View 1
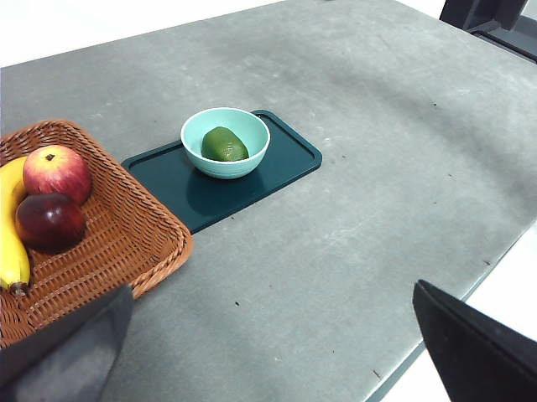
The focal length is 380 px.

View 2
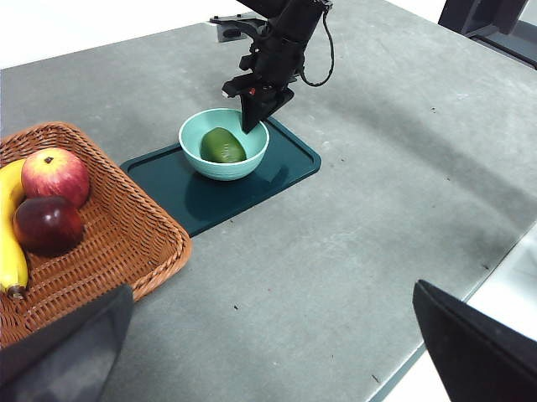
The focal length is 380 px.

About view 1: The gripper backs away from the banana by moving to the right.
